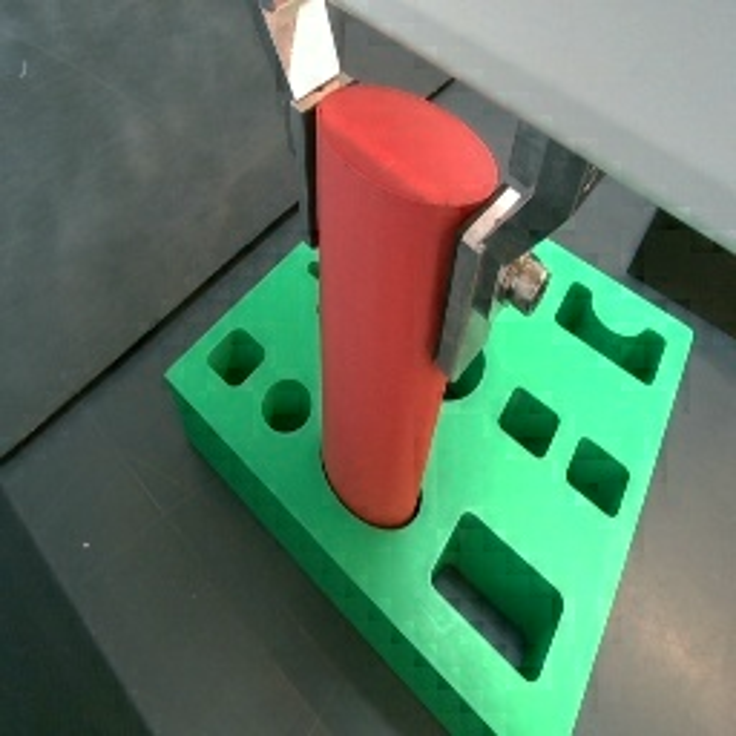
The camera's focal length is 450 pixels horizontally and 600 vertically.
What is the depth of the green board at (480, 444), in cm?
25.8
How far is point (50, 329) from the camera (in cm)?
28.9
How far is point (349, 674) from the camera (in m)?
0.229
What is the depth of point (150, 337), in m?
0.329
